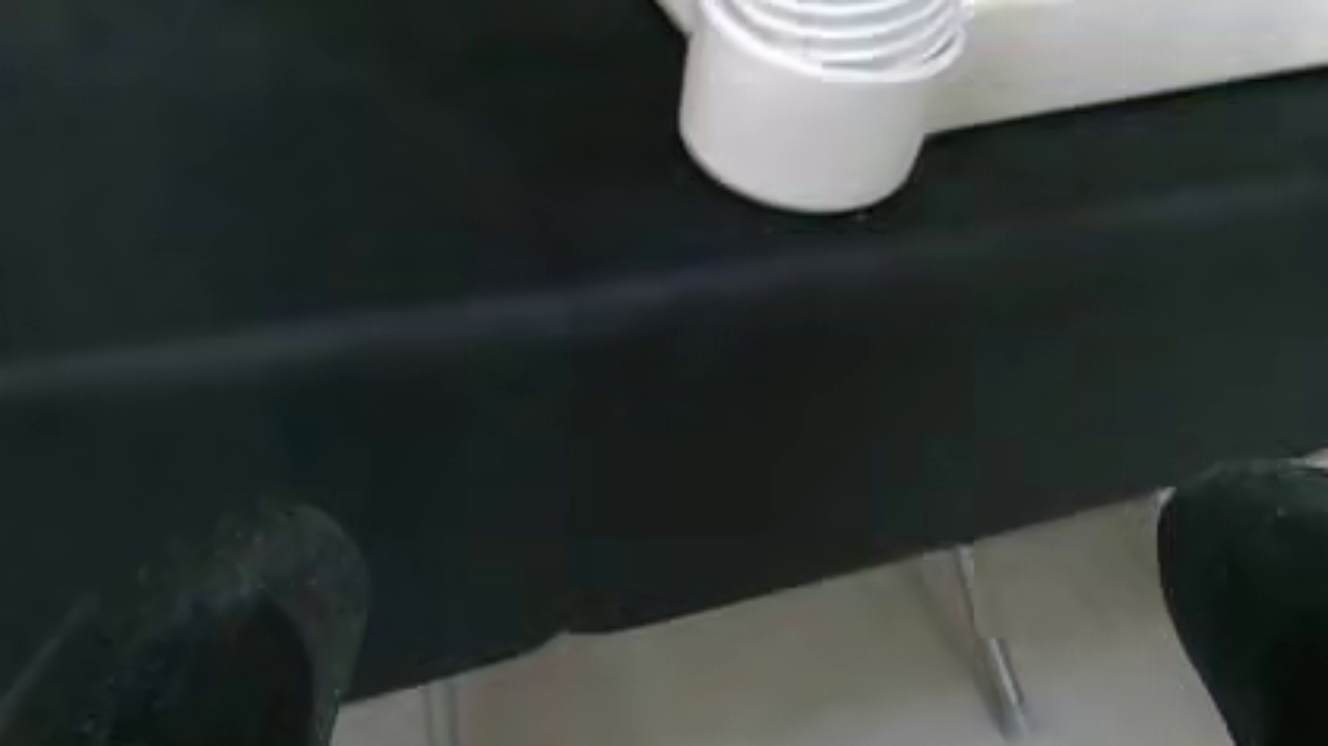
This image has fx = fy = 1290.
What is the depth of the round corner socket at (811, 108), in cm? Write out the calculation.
True size ≈ 4.9 cm
Edge pixels: (687, 78), (924, 135)
Apparent size = √((924 − 687)² + (135 − 78)²) = 244 px
Distance = focal length × true size / apparent size = 1290 × 4.9 / 244 = 25.9 cm
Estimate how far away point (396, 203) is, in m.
0.250
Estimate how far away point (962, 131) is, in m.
0.282
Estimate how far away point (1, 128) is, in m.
0.255
